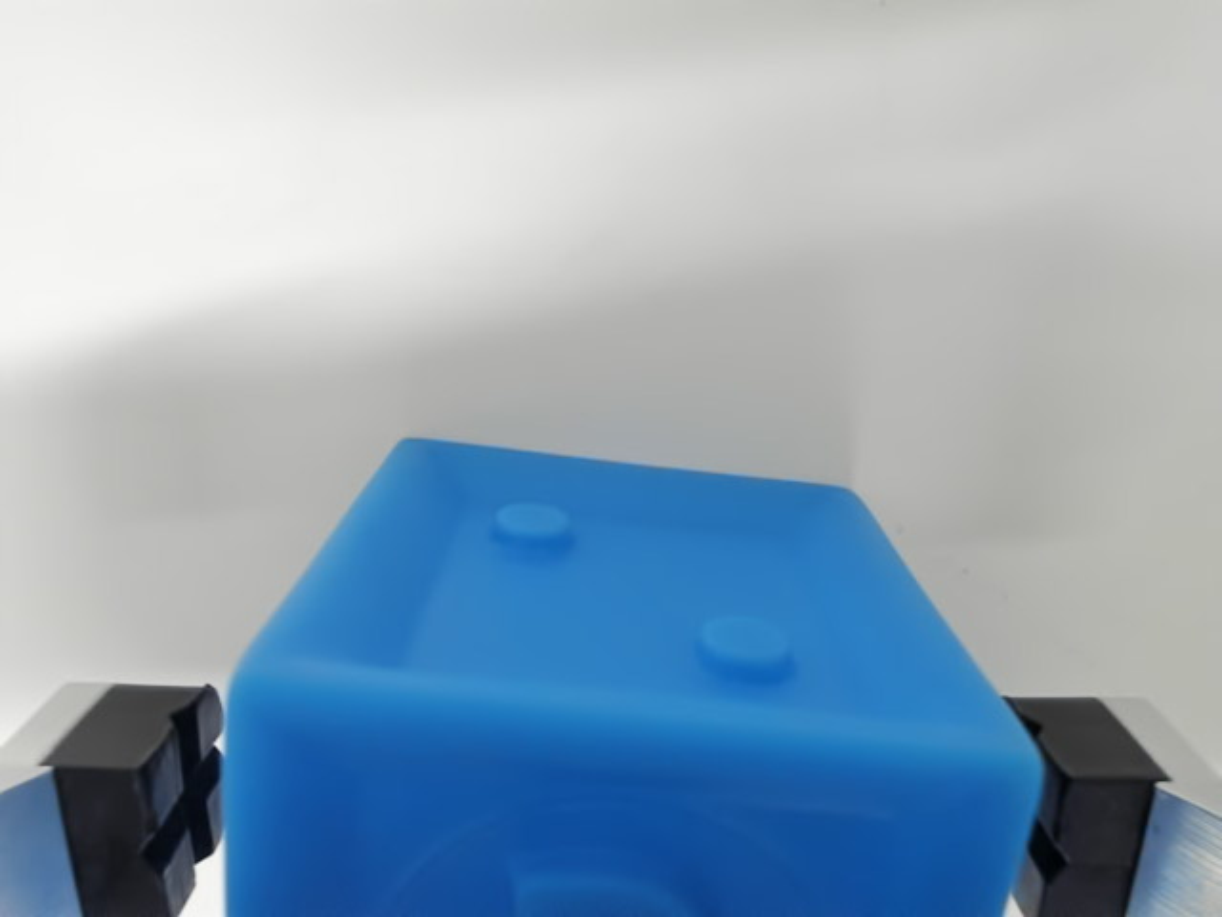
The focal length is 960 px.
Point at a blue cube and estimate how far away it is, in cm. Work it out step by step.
Pixel: (554, 686)
Endpoints: (235, 679), (984, 679)
Size in the image = 984 − 235 = 749 px
Real size ≈ 5.6 cm
Distance from the camera = focal length × real size / size in the image = 960 × 5.6 / 749 = 7.2 cm
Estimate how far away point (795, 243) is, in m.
0.104
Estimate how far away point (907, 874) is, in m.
0.070
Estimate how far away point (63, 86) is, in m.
0.100
